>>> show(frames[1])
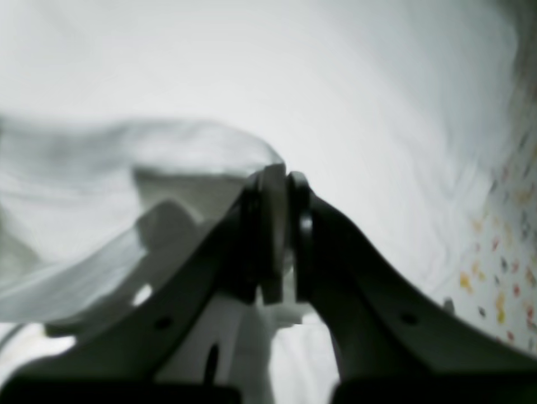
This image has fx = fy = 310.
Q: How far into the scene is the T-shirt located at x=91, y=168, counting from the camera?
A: 19.1 centimeters
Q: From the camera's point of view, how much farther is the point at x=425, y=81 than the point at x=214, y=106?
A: 7.2 centimeters
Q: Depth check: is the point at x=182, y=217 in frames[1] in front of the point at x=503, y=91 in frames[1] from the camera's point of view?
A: yes
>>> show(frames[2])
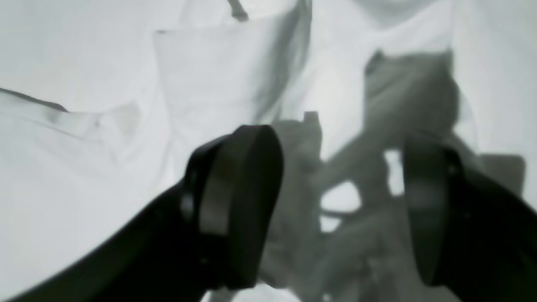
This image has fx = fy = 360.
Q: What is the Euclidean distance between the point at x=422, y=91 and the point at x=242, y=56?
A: 8.7 centimeters
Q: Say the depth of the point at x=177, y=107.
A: 18.9 centimeters
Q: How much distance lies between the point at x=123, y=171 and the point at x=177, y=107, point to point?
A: 4.6 centimeters
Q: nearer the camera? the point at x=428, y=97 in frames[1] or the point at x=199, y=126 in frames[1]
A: the point at x=199, y=126 in frames[1]
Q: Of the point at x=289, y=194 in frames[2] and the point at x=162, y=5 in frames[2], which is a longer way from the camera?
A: the point at x=162, y=5 in frames[2]
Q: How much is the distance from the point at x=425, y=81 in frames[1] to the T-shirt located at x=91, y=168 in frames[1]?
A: 30.0 centimeters
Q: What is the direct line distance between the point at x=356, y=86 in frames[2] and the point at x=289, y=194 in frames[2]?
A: 6.0 centimeters
